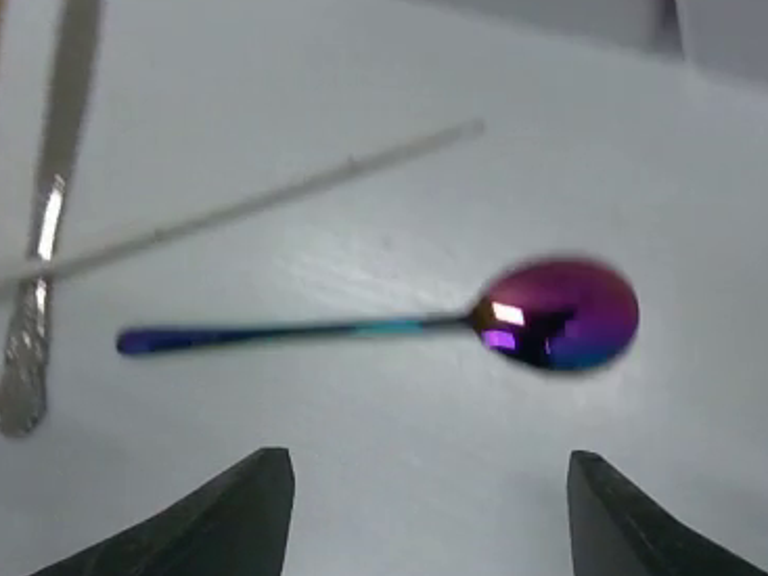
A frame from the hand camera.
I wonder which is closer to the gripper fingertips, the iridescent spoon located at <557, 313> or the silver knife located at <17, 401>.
iridescent spoon
